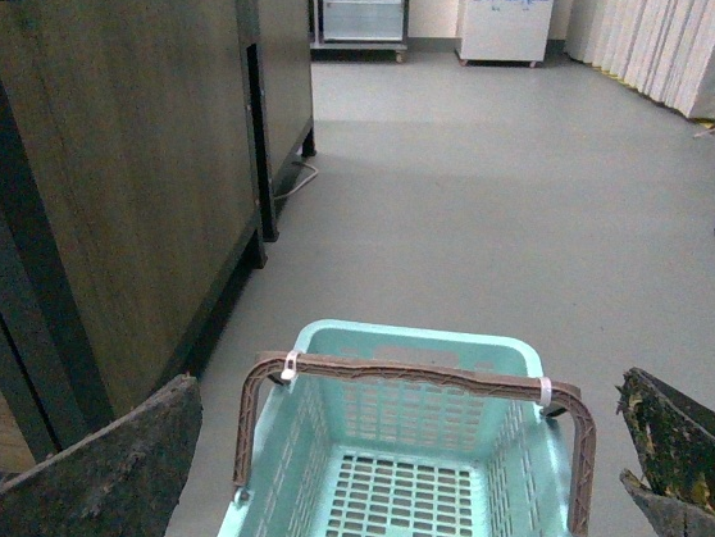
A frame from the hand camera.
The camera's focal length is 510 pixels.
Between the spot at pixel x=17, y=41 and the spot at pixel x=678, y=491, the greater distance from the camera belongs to the spot at pixel x=17, y=41.
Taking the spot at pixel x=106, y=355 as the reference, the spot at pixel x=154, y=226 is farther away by 103mm.
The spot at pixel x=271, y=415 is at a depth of 487mm.
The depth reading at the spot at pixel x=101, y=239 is 507mm.
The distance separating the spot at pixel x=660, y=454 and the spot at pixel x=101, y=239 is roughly 524mm.
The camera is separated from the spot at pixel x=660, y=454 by 87mm.
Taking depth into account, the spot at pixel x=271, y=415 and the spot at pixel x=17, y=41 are 371mm apart.
